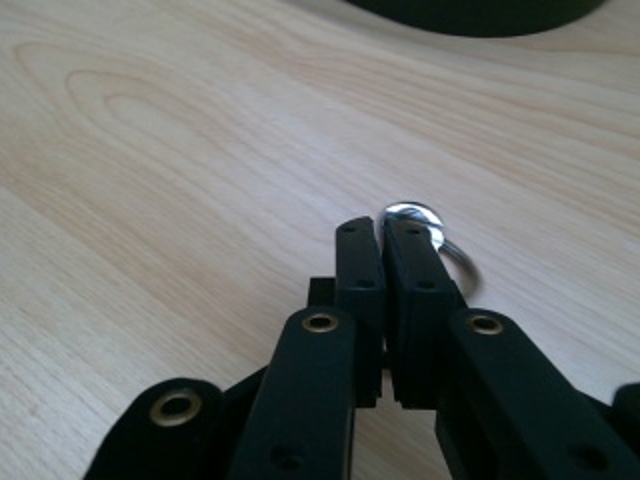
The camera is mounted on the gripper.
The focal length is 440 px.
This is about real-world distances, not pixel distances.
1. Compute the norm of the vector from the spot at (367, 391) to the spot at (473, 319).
about 23 mm
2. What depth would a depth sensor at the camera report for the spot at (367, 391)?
about 77 mm
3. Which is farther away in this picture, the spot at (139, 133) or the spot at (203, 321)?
the spot at (139, 133)
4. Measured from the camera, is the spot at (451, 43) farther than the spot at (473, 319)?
yep
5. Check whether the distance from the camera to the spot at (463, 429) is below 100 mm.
yep
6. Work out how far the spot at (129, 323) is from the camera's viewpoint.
about 122 mm
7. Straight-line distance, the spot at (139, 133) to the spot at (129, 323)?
about 68 mm
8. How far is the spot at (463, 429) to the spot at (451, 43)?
about 149 mm
